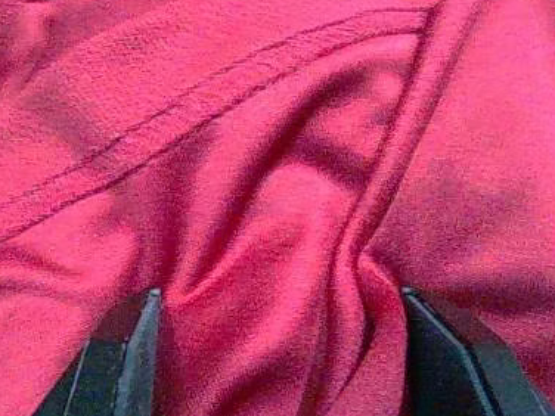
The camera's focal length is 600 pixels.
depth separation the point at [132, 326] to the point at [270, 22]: 2.6 cm
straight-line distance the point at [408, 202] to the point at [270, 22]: 4.2 cm
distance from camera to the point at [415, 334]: 9.7 cm
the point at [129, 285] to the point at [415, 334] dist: 5.1 cm
